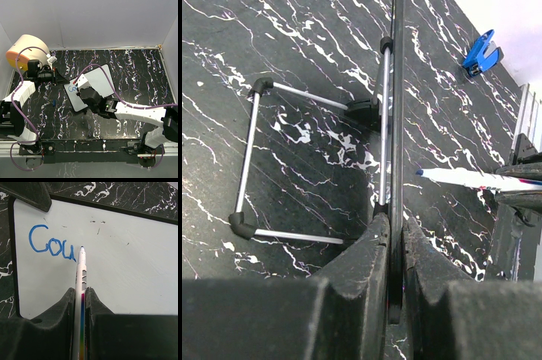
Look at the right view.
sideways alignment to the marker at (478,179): Right by 5.0 centimeters.
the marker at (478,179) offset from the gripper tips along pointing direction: 4.7 centimeters.
